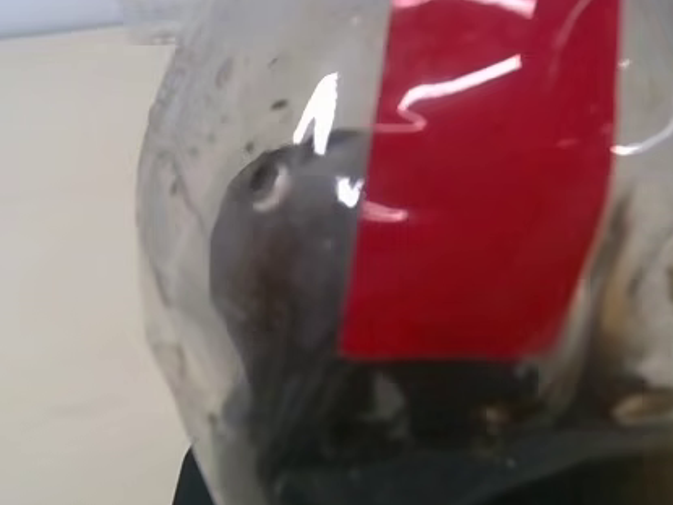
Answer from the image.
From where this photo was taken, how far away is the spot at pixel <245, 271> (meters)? 0.134 m
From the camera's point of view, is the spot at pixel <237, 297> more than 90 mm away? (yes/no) yes
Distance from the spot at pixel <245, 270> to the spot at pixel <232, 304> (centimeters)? 1.1 cm
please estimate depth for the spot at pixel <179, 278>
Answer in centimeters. 14.8 cm
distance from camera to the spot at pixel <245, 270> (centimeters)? 13.5 cm
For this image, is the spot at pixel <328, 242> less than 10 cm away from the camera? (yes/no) no
